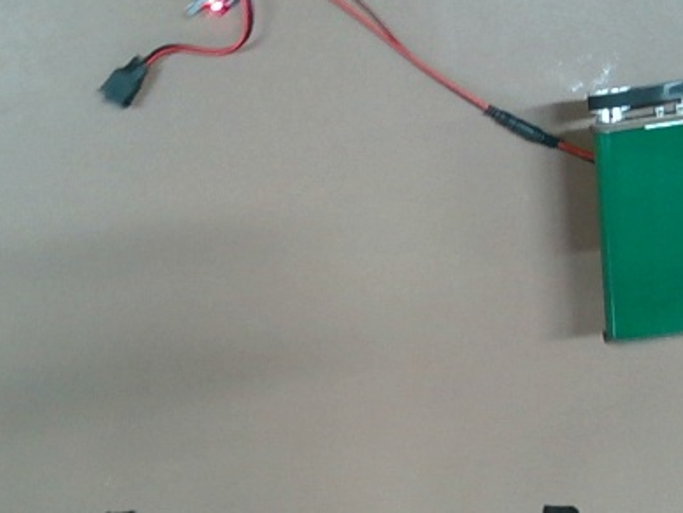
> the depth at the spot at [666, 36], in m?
Approx. 0.485 metres.
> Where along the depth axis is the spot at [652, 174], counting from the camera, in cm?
Approx. 44.3 centimetres.
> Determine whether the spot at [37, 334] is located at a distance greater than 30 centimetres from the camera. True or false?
True.
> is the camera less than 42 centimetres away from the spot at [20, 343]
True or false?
False.
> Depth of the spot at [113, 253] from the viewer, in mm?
Approx. 542 millimetres.
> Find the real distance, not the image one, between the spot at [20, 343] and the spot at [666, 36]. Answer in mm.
Approx. 554 millimetres.
